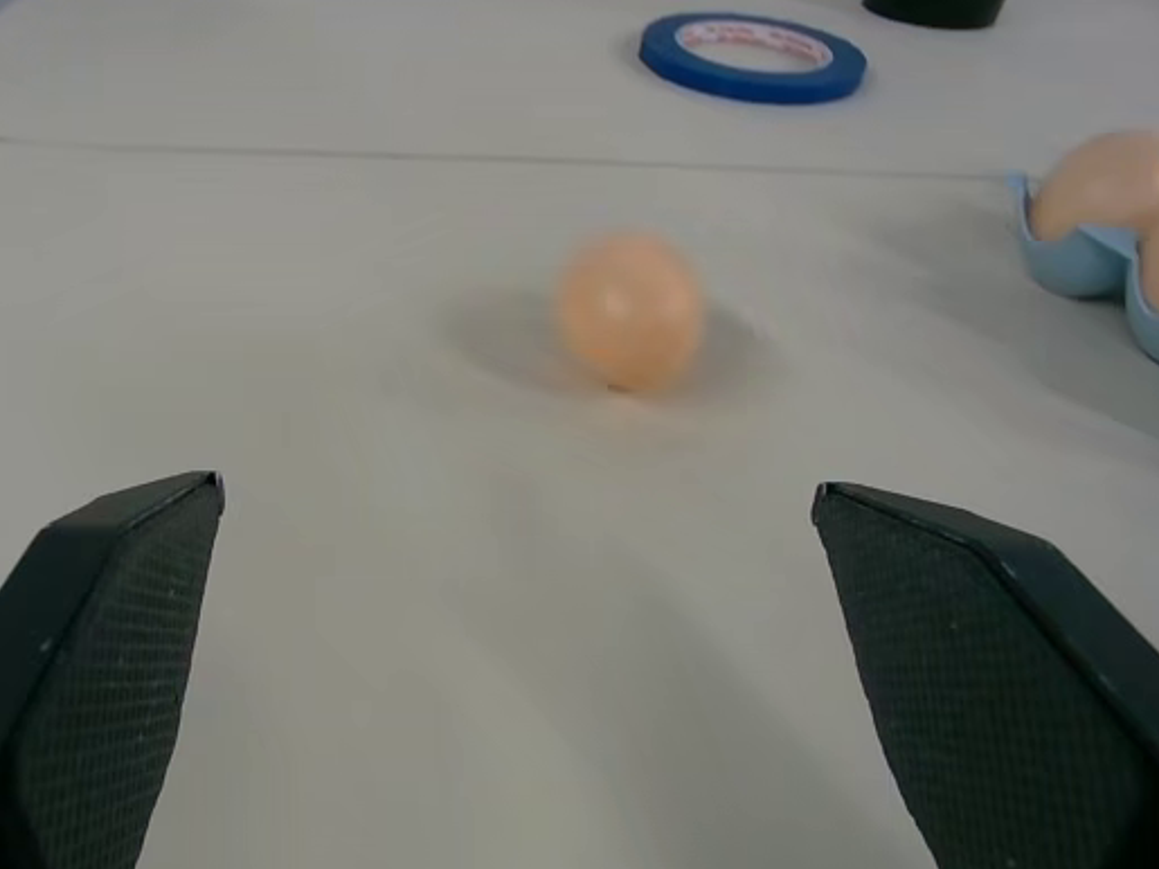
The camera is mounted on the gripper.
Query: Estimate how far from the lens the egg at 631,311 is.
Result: 21.6 cm
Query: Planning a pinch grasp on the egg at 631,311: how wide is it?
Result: 3.7 cm
